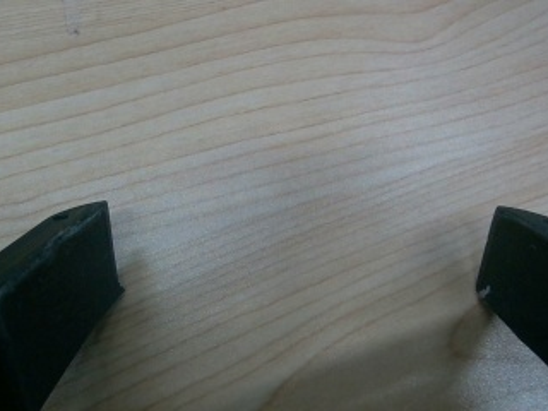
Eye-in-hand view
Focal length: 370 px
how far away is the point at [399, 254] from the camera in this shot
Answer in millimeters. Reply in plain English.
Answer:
Roughly 101 mm from the viewpoint.
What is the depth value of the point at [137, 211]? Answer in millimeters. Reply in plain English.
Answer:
Close to 103 mm.
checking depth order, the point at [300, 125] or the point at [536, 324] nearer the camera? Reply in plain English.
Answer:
The point at [536, 324] is closer to the camera.
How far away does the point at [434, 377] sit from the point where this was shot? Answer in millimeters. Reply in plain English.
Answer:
89 mm, roughly.
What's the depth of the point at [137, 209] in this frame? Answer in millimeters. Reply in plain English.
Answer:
Roughly 104 mm from the viewpoint.
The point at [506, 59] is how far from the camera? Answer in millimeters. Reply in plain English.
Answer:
About 132 mm from the camera.
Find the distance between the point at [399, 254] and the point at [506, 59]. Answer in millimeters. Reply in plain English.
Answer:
Just about 86 mm.
